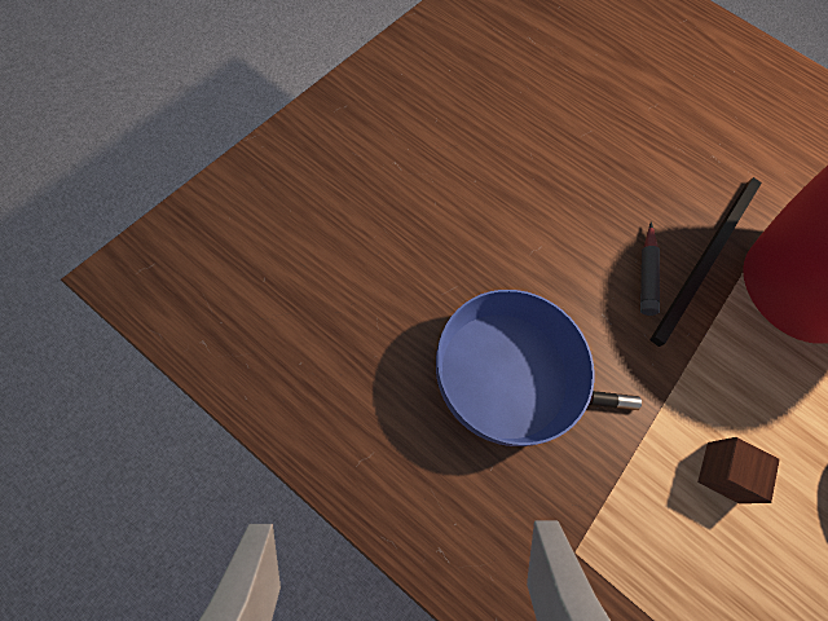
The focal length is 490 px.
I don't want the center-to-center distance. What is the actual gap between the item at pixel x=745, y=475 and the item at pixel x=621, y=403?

~7.6 cm

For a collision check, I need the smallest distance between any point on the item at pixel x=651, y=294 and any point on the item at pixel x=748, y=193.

~0.9 cm

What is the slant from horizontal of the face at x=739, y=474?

~0°

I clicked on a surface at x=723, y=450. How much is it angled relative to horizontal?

~90°

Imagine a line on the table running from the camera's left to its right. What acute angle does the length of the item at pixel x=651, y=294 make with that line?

~79°

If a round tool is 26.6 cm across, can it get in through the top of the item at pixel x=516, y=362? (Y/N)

N

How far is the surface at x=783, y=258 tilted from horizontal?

~80°

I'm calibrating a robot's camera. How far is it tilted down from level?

~67°

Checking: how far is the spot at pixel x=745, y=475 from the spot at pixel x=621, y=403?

~11.8 cm

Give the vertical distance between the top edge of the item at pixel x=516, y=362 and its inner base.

~4.1 cm

